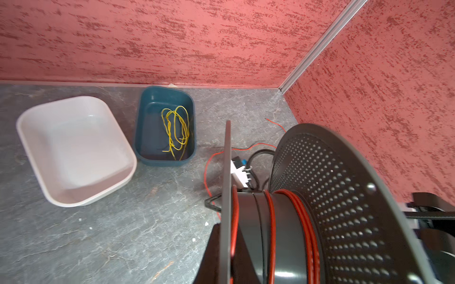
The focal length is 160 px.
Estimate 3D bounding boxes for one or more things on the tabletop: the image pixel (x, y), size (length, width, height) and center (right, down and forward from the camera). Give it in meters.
- white plastic tray: [78, 154]; [0.253, 0.172, 0.061]; [-0.347, 0.019, 0.385] m

